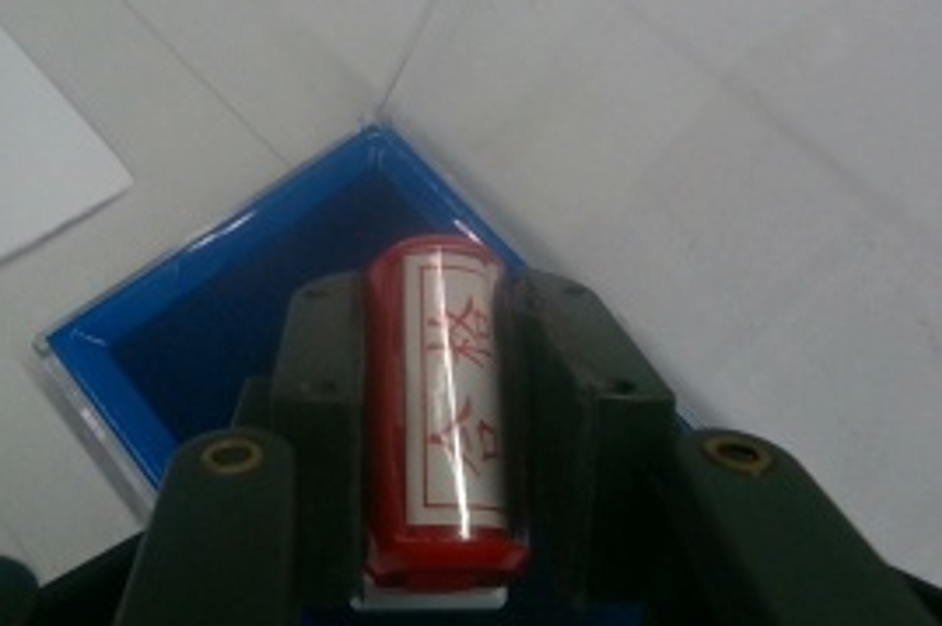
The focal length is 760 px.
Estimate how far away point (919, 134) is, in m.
0.201
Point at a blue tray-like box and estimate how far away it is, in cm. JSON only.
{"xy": [155, 354], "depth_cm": 14.2}
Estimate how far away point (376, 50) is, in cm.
19.8
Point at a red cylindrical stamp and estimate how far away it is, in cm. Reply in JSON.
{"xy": [446, 547], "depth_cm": 8.2}
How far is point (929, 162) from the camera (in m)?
0.197
